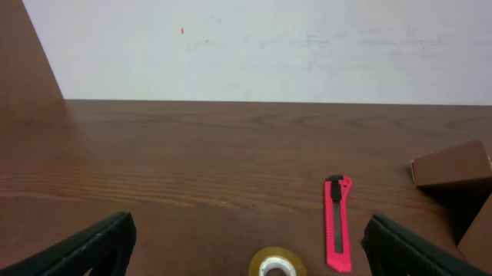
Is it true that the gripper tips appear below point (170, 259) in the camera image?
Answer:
No.
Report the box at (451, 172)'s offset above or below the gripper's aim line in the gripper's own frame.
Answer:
You'd move 8.6 cm down.
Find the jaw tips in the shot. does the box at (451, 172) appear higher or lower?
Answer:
The box at (451, 172) is higher in the shot.
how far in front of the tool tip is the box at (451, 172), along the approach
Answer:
Around 16.4 cm forward.
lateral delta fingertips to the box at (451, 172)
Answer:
Around 23.2 cm to the right.
